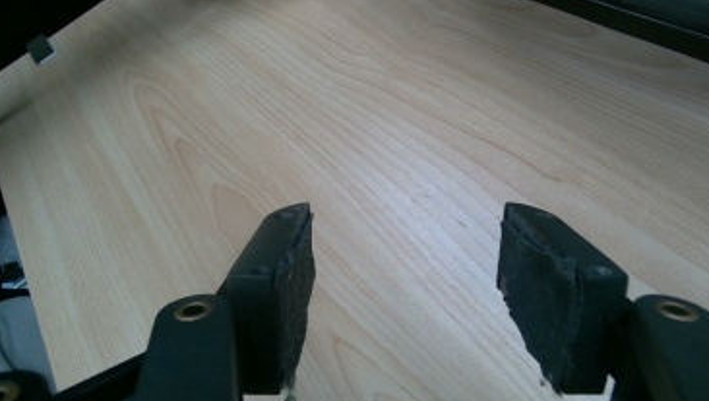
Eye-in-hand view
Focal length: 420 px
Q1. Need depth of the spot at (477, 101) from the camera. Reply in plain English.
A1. Measured from the camera, the spot at (477, 101) is 23.7cm away.

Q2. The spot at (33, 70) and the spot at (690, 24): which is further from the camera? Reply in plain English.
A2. Seen from the camera, of the spot at (33, 70) and the spot at (690, 24) the further one is the spot at (33, 70).

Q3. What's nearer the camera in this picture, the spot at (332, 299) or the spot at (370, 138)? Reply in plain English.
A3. The nearer to the camera, of the spot at (332, 299) and the spot at (370, 138), is the spot at (332, 299).

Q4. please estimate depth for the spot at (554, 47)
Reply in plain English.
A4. The z-distance from the camera to the spot at (554, 47) is 24.1cm.

